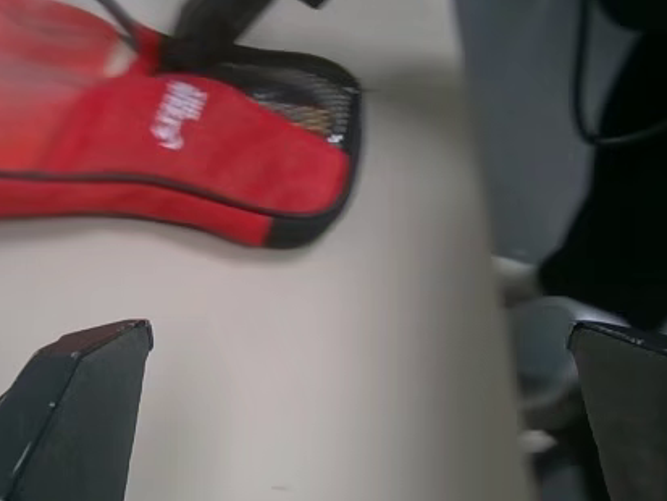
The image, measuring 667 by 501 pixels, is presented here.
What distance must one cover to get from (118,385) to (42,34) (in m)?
0.25

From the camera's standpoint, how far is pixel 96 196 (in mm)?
235

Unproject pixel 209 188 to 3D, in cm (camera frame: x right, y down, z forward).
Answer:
(-4.9, -2.4, 24.7)

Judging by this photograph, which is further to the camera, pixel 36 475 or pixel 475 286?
pixel 475 286

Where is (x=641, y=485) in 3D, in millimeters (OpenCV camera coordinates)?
(40, 31, 81)

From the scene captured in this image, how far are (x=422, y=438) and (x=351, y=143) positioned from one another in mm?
138

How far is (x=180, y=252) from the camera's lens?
0.25 metres

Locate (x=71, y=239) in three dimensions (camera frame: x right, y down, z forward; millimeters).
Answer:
(-103, -4, 245)

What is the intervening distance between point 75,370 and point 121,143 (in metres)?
0.19

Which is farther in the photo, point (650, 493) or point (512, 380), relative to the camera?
point (512, 380)

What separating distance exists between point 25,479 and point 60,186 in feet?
0.62

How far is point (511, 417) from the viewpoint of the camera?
0.774 feet

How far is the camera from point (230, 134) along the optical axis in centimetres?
26.8

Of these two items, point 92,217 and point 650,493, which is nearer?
point 650,493

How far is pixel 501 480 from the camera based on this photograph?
218 millimetres

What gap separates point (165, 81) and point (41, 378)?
23.0 centimetres

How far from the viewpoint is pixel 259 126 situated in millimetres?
277

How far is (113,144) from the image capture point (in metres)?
0.25

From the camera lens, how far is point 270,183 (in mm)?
258

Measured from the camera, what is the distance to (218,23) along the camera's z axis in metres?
0.29
